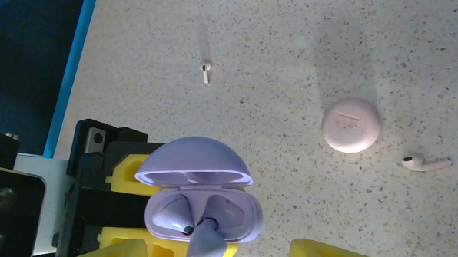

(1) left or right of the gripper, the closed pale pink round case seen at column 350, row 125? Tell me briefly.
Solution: Confirmed: right.
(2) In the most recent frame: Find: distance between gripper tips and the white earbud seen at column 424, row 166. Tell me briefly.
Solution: approx 21.8cm
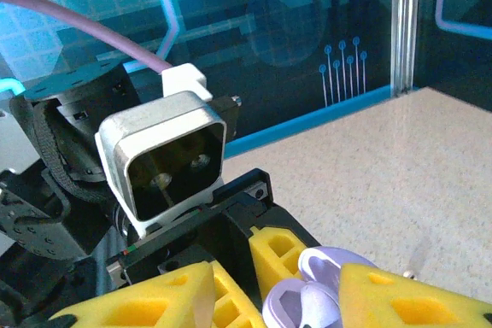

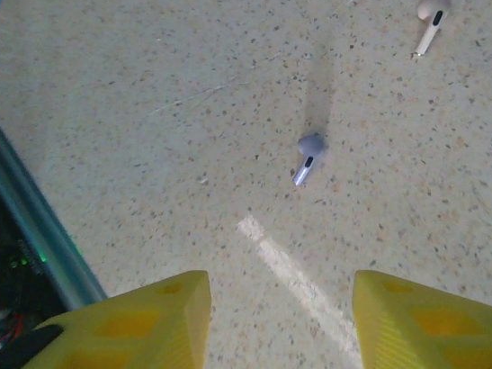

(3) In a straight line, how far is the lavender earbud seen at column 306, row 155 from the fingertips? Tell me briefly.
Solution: Around 12.4cm, I'd say.
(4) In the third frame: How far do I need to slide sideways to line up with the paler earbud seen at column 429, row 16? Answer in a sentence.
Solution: I'd say 8.0cm to the right.
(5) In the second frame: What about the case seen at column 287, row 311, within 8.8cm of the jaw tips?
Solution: yes
